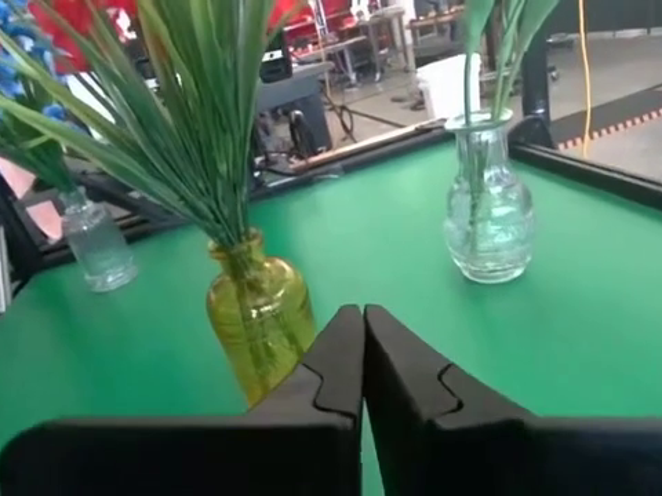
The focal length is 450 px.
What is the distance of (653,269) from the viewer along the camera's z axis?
346mm

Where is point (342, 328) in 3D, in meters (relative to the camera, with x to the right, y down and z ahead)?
(0.002, 0.016, 0.090)

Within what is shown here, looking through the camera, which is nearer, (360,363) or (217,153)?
(360,363)

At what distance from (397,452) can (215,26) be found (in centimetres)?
19.6

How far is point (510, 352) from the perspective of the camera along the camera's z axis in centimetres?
30.2

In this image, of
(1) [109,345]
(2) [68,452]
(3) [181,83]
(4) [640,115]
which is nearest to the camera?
(2) [68,452]

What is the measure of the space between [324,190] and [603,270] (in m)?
0.41

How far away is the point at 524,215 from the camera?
35.4 cm

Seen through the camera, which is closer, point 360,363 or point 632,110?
point 360,363

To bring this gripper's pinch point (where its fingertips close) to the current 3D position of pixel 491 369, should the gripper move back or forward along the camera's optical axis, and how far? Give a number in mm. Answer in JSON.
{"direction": "forward", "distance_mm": 183}

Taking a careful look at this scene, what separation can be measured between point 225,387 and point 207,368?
1.30 inches

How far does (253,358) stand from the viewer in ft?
0.90

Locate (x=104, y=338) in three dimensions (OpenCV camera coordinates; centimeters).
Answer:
(-22.8, 9.1, 44.0)

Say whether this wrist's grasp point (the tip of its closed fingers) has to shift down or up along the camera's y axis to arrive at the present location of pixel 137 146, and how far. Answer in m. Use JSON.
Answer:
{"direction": "up", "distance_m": 0.069}

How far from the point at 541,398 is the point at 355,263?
22.9 cm

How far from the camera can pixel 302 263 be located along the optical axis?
0.48m

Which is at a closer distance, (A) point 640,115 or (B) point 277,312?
(B) point 277,312

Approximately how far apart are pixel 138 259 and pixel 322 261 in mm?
294

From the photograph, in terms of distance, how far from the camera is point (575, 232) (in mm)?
417

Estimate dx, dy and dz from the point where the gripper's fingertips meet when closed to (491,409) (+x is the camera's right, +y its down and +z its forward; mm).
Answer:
(14, 3, -49)

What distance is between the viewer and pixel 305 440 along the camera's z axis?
0.03 meters

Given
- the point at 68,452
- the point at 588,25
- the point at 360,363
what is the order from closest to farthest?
the point at 68,452 < the point at 360,363 < the point at 588,25

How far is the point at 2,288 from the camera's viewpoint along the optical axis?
23.55 inches

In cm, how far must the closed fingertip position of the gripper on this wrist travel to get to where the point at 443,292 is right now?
28.5

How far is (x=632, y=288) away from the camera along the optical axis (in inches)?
13.01

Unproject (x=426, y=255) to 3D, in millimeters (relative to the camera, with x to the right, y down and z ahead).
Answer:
(94, 8, 442)

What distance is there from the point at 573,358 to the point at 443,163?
1.444 feet
